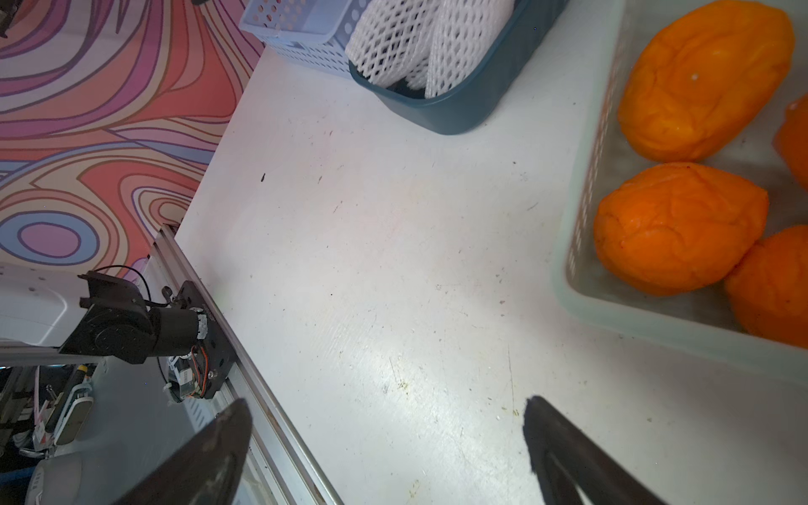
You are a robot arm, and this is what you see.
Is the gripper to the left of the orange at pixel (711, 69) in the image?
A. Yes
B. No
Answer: A
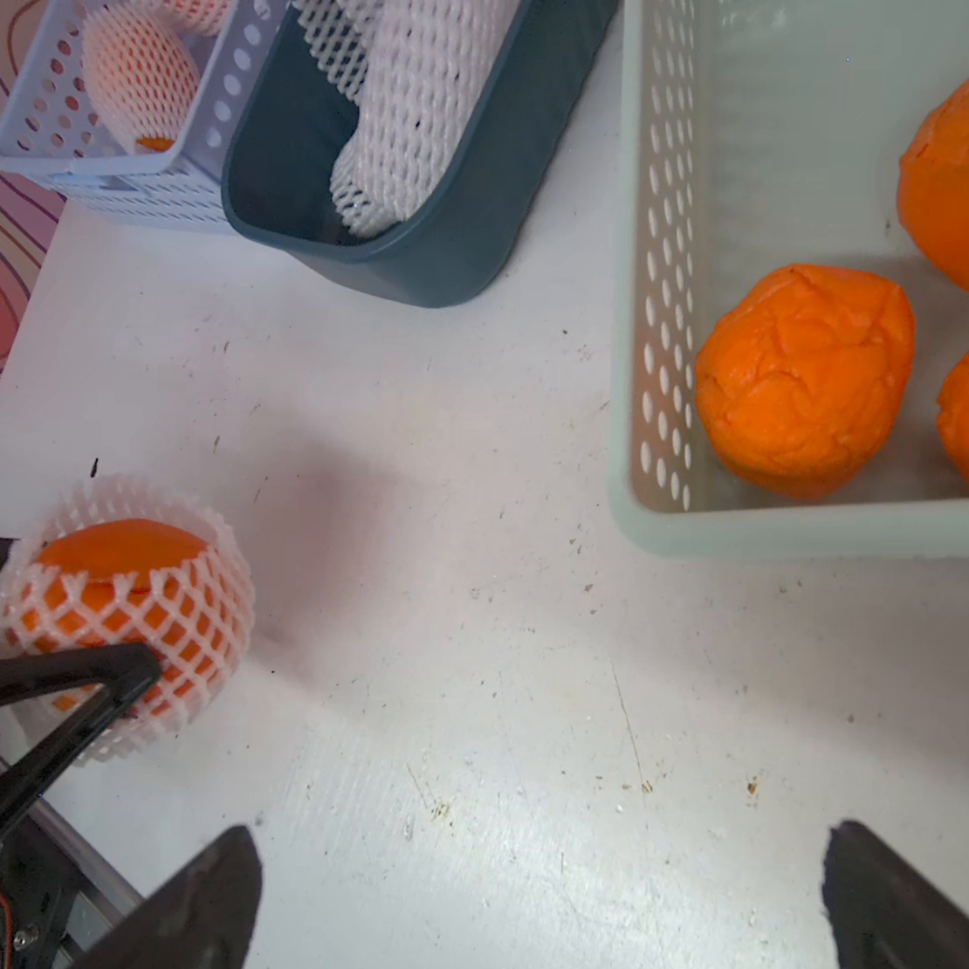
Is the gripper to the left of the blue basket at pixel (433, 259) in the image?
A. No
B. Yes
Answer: A
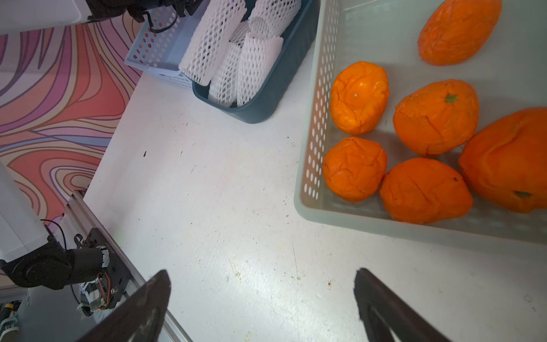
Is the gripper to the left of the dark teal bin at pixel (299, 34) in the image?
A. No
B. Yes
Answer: B
